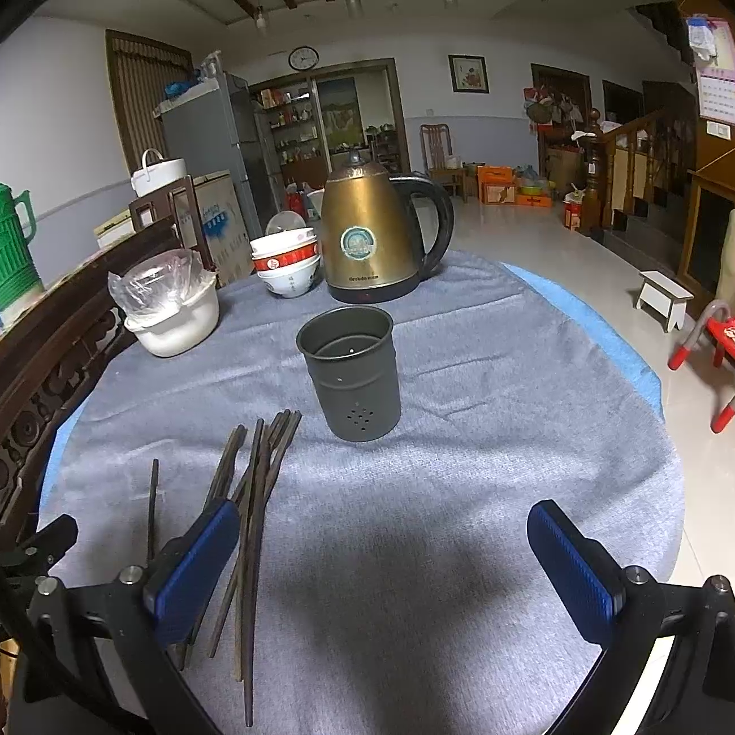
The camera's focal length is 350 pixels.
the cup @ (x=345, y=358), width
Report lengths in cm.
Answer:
7.2 cm
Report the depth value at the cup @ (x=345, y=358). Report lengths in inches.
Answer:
10.1 in
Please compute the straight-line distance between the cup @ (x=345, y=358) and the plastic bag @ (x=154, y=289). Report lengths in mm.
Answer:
386 mm
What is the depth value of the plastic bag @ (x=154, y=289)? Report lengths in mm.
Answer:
427 mm
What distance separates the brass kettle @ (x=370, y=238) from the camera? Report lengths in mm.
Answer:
459 mm
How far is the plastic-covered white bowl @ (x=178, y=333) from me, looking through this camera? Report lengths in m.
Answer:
0.479 m
